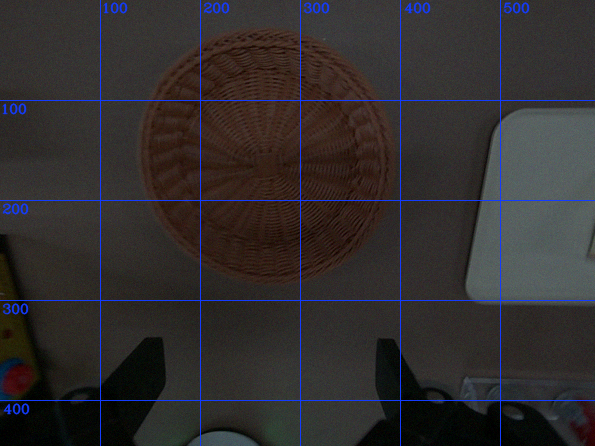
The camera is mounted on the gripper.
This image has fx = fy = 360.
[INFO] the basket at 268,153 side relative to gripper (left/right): left
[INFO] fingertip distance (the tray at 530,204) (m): 0.44
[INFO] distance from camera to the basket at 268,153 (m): 0.45
